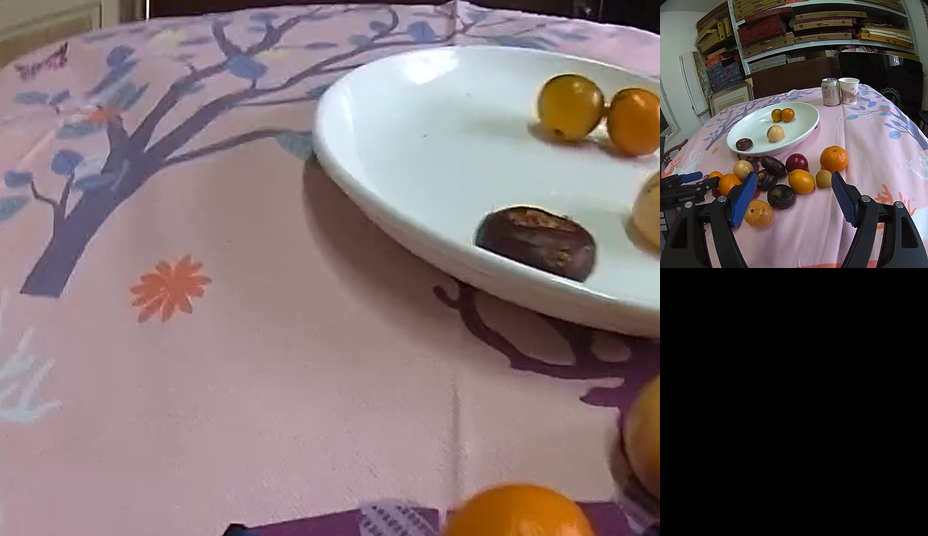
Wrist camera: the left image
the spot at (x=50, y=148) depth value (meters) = 0.322
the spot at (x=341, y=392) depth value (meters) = 0.169
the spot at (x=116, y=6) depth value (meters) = 0.986
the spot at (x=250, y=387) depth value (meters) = 0.172
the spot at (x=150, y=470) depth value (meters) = 0.151
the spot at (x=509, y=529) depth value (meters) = 0.101
